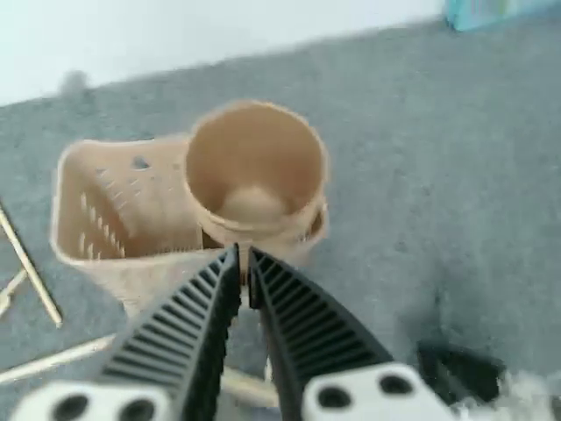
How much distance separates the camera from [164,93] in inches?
20.24

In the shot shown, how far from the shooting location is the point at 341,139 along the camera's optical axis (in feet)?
1.636

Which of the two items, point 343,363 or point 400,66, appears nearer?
point 343,363

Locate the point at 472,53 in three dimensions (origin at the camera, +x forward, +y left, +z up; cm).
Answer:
(57.3, -27.7, 23.1)

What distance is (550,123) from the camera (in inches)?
20.89

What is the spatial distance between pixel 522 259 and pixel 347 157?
227mm

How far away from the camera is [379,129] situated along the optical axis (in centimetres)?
50.8

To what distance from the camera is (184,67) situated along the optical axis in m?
0.532

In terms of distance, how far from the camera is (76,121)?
1.595 feet

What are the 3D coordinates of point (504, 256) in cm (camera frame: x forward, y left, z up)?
(44.3, -25.0, -4.8)

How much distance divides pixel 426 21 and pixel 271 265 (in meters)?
0.600

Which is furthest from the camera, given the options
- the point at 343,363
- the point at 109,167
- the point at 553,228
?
the point at 553,228

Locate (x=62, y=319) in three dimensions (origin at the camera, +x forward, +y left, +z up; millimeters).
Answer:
(390, 213, -104)

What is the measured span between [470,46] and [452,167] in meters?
0.218

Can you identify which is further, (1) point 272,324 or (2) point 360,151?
(2) point 360,151

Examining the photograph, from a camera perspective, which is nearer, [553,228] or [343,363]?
[343,363]

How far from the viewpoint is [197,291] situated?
0.110 metres

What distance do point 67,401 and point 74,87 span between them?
0.525m

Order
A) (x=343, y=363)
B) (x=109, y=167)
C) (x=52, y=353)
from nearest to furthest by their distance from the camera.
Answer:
(x=343, y=363) → (x=109, y=167) → (x=52, y=353)

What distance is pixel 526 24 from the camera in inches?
23.87

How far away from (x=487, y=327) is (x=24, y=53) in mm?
591

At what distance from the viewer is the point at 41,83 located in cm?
48.8

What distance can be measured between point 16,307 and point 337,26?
20.55 inches
